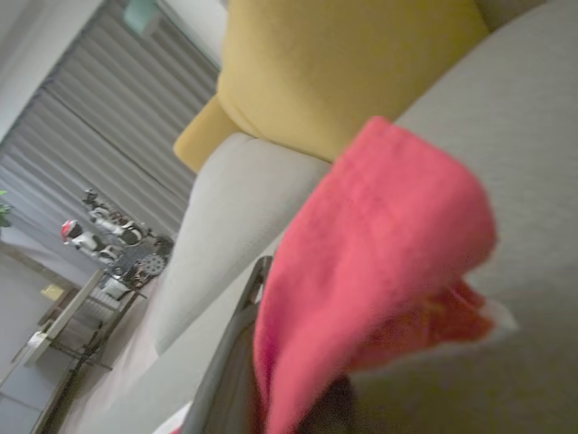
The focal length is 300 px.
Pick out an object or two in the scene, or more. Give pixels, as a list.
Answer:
- red cloth (371, 241)

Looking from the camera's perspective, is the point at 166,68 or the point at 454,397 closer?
the point at 454,397

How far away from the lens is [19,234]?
3214 mm

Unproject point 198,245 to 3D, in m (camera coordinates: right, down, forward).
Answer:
(-0.231, 0.072, 0.745)

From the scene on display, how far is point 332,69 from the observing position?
0.463 meters

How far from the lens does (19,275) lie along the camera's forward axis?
2787 millimetres

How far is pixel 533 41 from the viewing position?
314 mm

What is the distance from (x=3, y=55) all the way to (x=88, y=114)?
2.777 feet

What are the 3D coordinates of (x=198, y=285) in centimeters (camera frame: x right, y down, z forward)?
(-19.0, 14.4, 60.7)

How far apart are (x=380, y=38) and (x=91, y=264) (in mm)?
4193

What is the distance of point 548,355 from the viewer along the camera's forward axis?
0.122 m

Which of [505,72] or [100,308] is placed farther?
[100,308]

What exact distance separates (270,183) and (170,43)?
3270mm

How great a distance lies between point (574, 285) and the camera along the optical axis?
5.25 inches

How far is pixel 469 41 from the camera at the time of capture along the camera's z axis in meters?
0.493

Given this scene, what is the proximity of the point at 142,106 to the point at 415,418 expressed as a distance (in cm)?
379.9

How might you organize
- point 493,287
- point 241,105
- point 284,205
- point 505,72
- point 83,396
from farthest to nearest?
point 83,396 → point 241,105 → point 284,205 → point 505,72 → point 493,287

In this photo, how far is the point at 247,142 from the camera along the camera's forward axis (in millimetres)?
1633
